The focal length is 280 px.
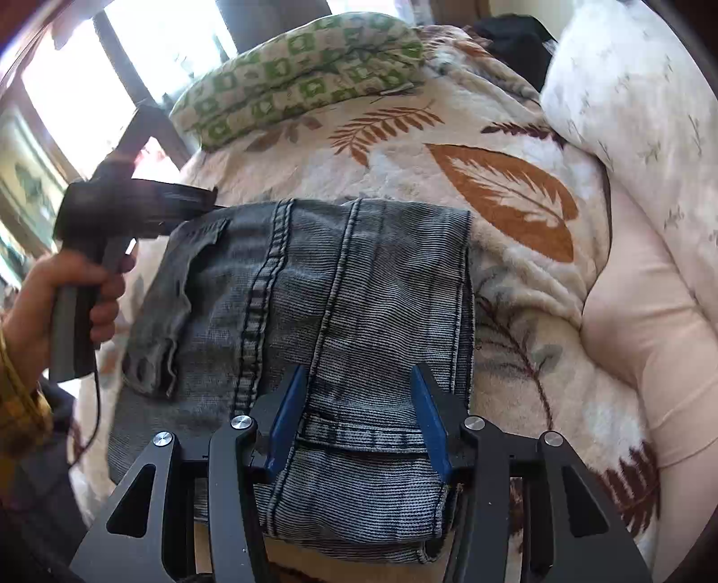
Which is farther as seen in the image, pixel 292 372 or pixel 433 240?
pixel 433 240

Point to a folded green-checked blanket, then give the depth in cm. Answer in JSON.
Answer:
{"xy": [305, 76], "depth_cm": 35.7}

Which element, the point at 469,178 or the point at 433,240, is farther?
the point at 469,178

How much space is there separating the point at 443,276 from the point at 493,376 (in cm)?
6.2

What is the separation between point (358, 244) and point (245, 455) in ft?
0.344

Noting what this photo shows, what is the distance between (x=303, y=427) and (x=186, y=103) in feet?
1.712

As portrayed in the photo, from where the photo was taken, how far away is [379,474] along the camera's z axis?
0.095 meters

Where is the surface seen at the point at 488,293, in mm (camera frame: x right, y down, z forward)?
(81, -4, 155)

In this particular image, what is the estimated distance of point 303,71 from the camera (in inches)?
13.52

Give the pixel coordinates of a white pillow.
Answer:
(628, 90)

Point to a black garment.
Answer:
(512, 40)

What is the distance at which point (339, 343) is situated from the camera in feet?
0.383

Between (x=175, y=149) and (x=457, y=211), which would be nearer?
(x=457, y=211)

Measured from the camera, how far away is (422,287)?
0.418 ft

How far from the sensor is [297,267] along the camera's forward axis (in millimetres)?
129

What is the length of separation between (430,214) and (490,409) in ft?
0.359

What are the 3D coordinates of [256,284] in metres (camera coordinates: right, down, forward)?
(-0.047, -0.007, 0.125)

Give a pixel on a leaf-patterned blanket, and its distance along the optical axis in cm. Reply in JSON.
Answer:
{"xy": [515, 250], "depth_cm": 16.1}

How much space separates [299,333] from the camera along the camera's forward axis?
11.8cm

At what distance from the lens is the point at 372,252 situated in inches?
5.22

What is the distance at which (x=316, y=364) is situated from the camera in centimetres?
11.4
